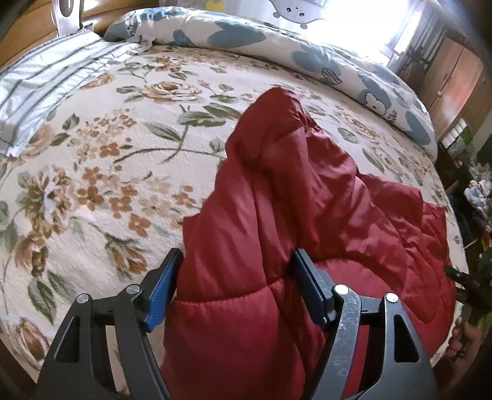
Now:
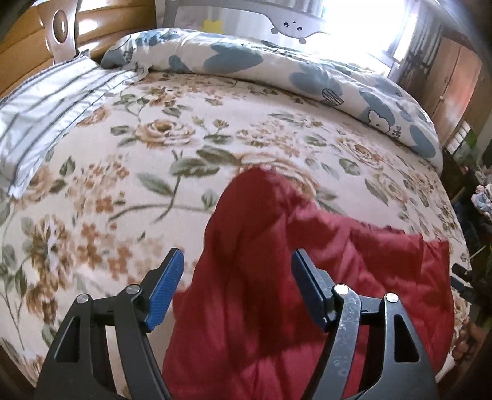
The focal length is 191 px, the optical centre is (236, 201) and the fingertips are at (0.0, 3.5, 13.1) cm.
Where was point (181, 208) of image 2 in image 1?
[189, 151]
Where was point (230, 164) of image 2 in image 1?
[236, 119]
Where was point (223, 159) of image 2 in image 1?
[229, 114]
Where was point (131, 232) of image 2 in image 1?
[136, 172]
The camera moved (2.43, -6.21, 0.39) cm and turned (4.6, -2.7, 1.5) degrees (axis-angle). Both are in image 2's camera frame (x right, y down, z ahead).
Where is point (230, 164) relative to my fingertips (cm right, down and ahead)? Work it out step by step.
Match in image 1: (236, 119)
Lens distortion: too large to triangulate
Depth ≈ 35.5 cm
Right of the camera ≈ -1.2 cm
Down from the camera ≈ -7.1 cm
Offset = (right, down, depth) − fingertips = (-1.2, -7.1, 35.5) − (0.0, 3.5, 13.1) = (-1.2, -10.6, 22.4) cm
Between the fingers? no
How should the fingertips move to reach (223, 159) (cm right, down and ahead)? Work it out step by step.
Match in image 1: (229, 114)
Lens distortion: too large to triangulate
Depth ≈ 35.9 cm
Right of the camera ≈ -2.6 cm
Down from the camera ≈ -8.2 cm
Offset = (right, down, depth) − fingertips = (-2.6, -8.2, 35.9) − (0.0, 3.5, 13.1) = (-2.6, -11.7, 22.8) cm
Between the fingers? no
